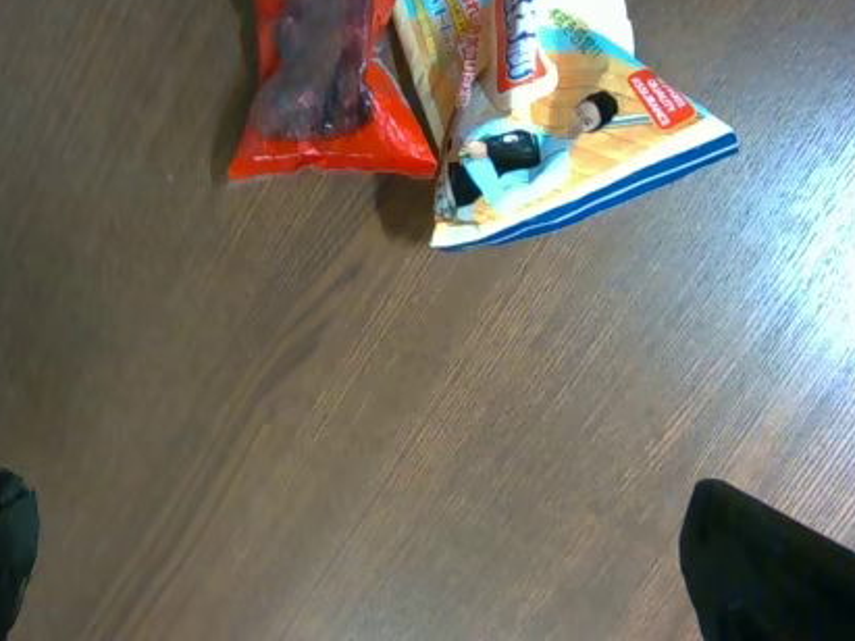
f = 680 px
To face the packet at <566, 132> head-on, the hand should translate 8.9 cm right and 0.3 cm up.
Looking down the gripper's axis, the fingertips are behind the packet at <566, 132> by 21.6 cm.
